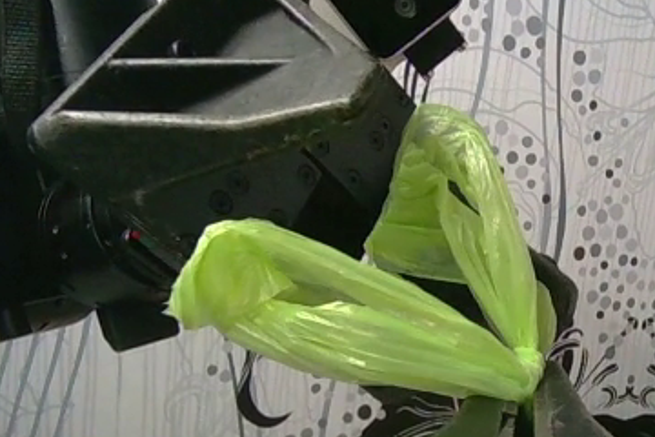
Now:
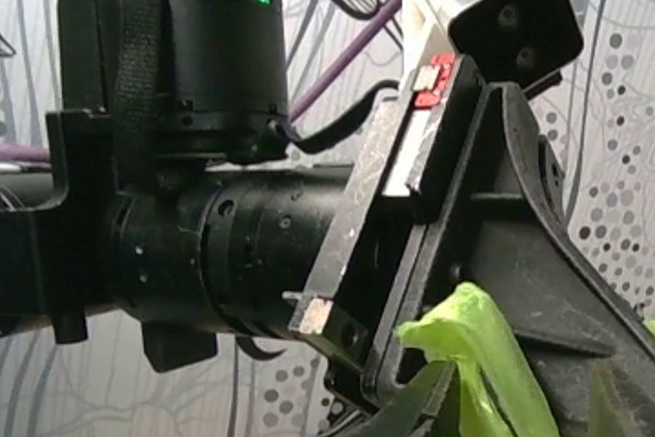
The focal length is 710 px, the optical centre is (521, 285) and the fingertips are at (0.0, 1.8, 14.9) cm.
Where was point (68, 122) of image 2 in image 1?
out of view
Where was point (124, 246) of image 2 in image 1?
[45, 232]
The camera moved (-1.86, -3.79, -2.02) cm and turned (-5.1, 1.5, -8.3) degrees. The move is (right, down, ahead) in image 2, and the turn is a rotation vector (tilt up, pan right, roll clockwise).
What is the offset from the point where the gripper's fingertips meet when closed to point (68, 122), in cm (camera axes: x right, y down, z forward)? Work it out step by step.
Match in image 1: out of view, so can't triangulate
Depth ≈ 21.9 cm
Right of the camera ≈ -14.2 cm
Down from the camera ≈ -5.1 cm
From the fingertips = (right, down, depth) − fingertips = (-14.2, -5.1, 21.9) − (0.0, 1.8, 14.9) = (-14.2, -6.9, 7.0) cm
Between the fingers? no
